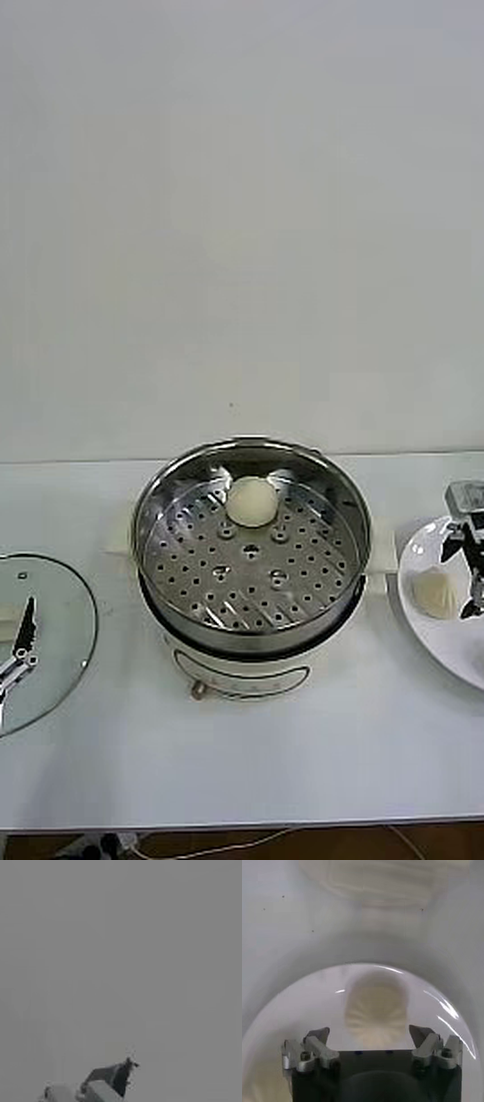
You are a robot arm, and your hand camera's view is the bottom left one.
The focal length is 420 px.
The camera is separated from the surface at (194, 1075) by 65 cm.
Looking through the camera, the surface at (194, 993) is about 64 cm away.
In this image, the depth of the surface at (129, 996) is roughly 65 cm.
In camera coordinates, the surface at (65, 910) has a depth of 65 cm.
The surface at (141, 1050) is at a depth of 66 cm.
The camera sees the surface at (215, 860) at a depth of 61 cm.
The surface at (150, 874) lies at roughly 62 cm from the camera.
